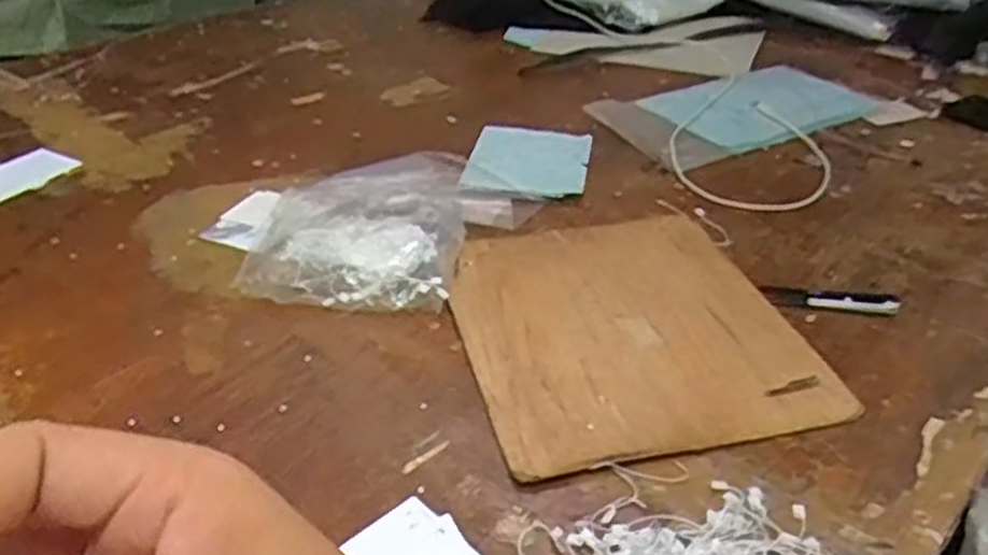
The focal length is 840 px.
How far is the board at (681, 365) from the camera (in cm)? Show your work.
Opposite edges: (499, 448), (847, 385)
Physical size ≈ 27.9 cm
Size in pixels = √((847 - 499)² + (448 - 385)²) = 354 px
Distance = focal length · physical size / size in pixels = 840 · 27.9 / 354 = 66.2 cm
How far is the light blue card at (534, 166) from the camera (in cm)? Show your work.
Opposite edges: (468, 157), (587, 169)
Physical size ≈ 12.8 cm
Size in pixels = √((587 - 468)² + (169 - 157)²) = 120 px
Distance = focal length · physical size / size in pixels = 840 · 12.8 / 120 = 89.6 cm
